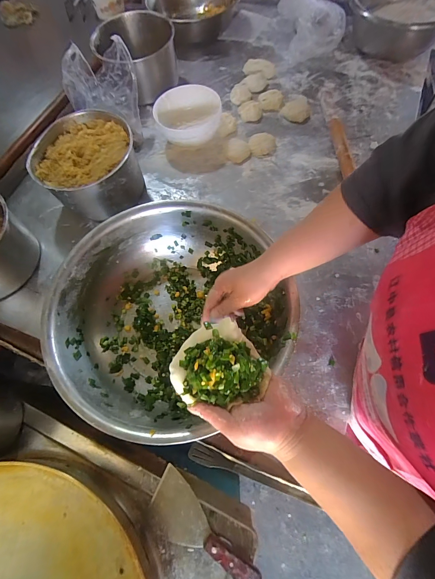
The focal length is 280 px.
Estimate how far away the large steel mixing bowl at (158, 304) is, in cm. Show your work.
Edges: (41, 322), (299, 322)
Physical span ≈ 44.7 cm
Span in pixels = 299 - 41 = 258 px
Distance from the camera = focal length * physical span / span in pixels = 280 * 44.7 / 258 = 48.5 cm
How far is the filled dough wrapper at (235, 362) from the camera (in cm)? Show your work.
Edges: (202, 325), (259, 400)
Physical span ≈ 10.9 cm
Span in pixels = sqrt((259 - 202)^2 + (400 - 325)^2) = 94 px
Distance from the camera = focal length * physical span / span in pixels = 280 * 10.9 / 94 = 32.5 cm
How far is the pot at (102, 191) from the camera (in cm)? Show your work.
Edges: (25, 165), (140, 166)
Physical span ≈ 25.3 cm
Span in pixels = sqrt((140 - 25)^2 + (166 - 165)^2) = 115 px
Distance from the camera = focal length * physical span / span in pixels = 280 * 25.3 / 115 = 61.6 cm
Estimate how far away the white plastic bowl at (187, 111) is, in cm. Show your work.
Edges: (152, 112), (222, 112)
Physical span ≈ 17.1 cm
Span in pixels = 222 - 152 = 70 px
Distance from the camera = focal length * physical span / span in pixels = 280 * 17.1 / 70 = 68.4 cm
